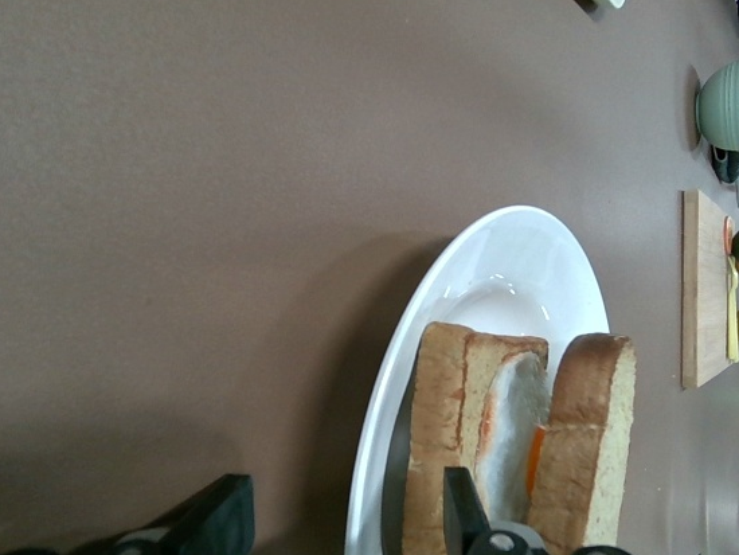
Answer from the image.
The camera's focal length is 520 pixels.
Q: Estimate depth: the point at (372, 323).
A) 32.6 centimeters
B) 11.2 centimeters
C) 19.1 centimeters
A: C
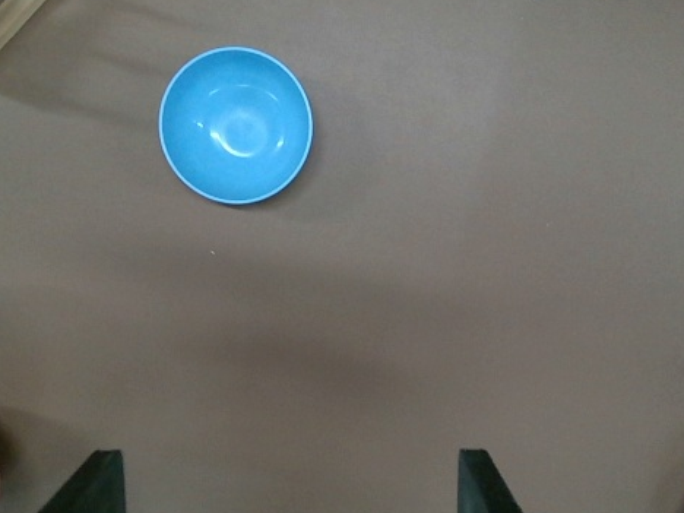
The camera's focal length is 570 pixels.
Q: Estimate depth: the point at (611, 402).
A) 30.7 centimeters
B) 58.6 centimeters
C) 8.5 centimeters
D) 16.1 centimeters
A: B
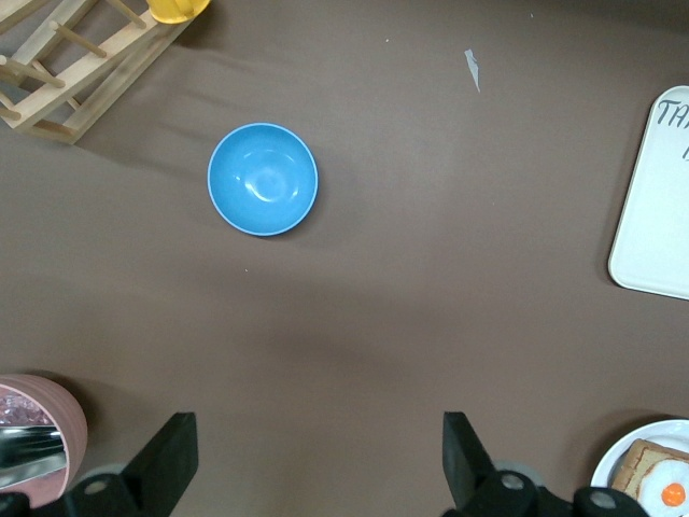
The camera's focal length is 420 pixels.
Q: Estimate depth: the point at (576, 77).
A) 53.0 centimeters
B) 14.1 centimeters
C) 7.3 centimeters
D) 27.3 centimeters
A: A
